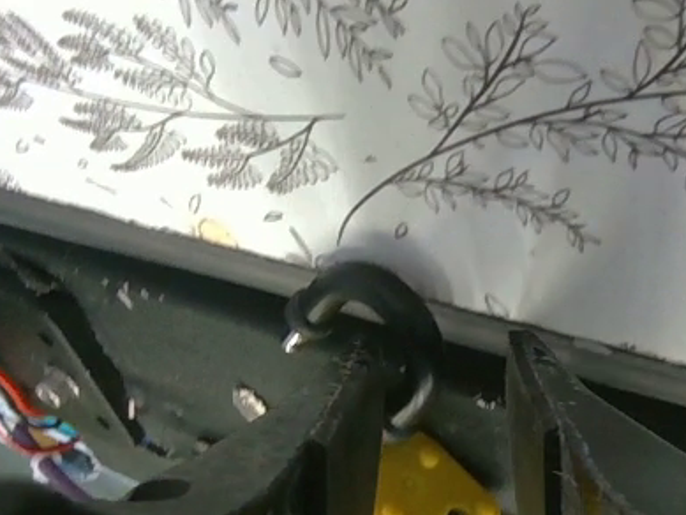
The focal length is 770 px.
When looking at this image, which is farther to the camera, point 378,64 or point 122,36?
point 122,36

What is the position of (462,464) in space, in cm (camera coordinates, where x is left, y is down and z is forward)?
(-2.7, 4.7, 17.1)

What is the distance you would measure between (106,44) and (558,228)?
9.0cm

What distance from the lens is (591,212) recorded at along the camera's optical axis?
10.8 cm

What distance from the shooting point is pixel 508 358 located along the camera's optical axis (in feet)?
0.427

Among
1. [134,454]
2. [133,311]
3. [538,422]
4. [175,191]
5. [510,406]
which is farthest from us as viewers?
[134,454]

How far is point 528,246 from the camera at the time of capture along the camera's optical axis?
0.119m

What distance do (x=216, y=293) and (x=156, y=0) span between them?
0.075 metres

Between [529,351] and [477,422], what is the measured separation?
1.50 inches

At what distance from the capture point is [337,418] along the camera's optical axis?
0.327 ft

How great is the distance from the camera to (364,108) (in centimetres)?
12.1

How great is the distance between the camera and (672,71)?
0.088 meters

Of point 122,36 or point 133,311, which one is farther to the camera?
point 133,311

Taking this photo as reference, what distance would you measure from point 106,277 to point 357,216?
0.097 meters

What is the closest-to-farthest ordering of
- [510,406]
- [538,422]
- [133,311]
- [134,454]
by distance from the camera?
1. [538,422]
2. [510,406]
3. [133,311]
4. [134,454]

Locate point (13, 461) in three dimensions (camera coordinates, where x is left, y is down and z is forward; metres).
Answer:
(0.161, 0.101, 0.402)

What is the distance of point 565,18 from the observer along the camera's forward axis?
0.300 ft

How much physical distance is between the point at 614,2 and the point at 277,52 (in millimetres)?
56

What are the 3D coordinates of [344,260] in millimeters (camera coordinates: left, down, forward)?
(-1, 1, 149)

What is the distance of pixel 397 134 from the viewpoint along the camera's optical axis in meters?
0.120

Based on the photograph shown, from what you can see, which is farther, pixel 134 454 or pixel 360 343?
pixel 134 454

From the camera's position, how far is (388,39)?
0.358ft

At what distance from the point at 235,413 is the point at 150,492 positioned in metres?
0.147
